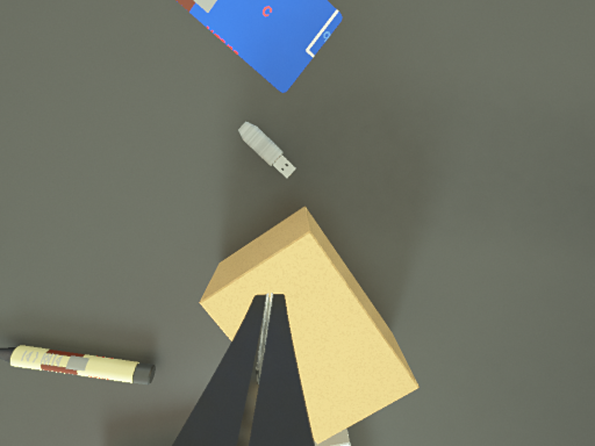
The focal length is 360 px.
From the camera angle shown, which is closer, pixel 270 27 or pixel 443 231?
pixel 270 27

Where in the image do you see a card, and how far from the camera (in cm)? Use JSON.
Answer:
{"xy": [270, 31], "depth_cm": 20.2}

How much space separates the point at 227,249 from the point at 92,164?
9.8cm

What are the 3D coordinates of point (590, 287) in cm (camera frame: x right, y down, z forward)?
(20.6, 4.5, 24.9)

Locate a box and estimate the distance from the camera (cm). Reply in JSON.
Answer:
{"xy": [320, 322], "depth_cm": 18.8}

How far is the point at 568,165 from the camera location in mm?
226

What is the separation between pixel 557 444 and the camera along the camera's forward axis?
0.285 metres

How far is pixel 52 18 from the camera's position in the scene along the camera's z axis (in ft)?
0.650

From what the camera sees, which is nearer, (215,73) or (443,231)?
(215,73)

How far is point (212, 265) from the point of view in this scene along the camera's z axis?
238 millimetres

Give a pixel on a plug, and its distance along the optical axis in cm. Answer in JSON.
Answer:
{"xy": [265, 149], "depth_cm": 20.6}

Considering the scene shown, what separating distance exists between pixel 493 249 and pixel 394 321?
0.083 metres

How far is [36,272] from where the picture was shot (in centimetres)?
23.7

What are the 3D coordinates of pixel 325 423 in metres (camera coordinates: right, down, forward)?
(0.016, 0.115, 0.205)

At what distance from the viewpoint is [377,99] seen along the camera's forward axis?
0.213 metres

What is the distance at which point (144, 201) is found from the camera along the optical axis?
22.6 cm

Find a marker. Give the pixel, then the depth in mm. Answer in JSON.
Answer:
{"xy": [78, 364], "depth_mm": 242}

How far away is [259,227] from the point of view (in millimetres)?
232

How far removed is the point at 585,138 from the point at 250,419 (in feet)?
0.847

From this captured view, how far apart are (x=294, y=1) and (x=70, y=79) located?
0.448ft

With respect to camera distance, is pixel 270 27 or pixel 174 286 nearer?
pixel 270 27
